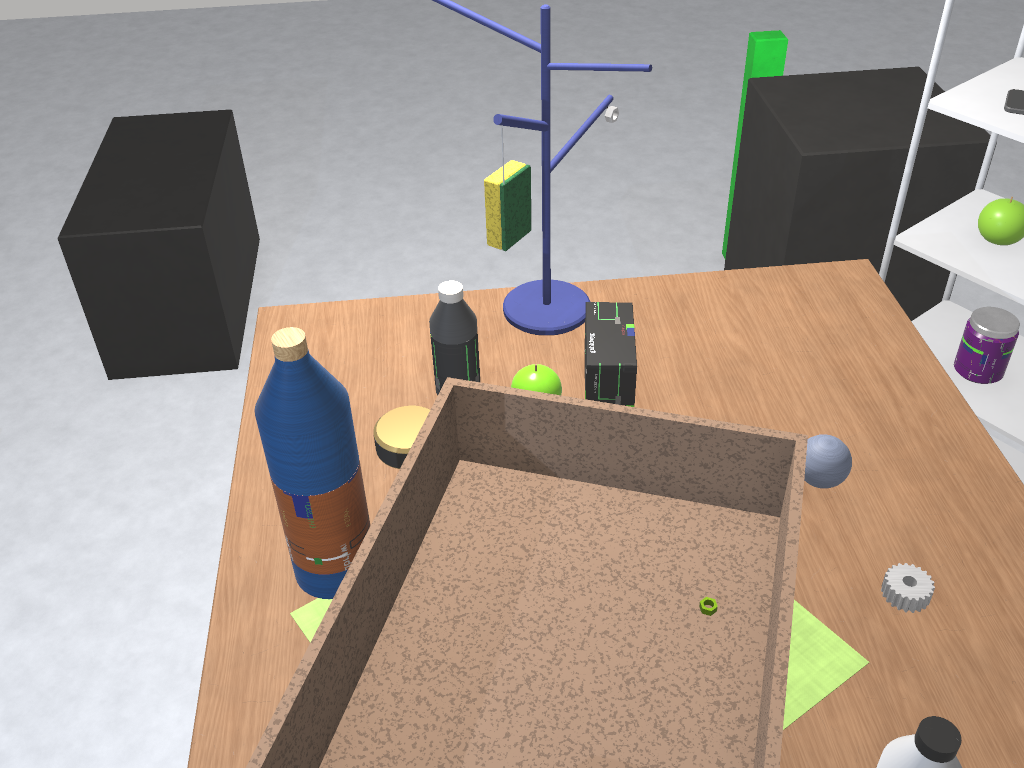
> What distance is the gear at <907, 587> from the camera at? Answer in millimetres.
1037
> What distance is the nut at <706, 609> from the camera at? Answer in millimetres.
1033
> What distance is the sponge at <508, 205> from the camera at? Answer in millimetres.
1271
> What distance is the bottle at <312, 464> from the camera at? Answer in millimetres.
945
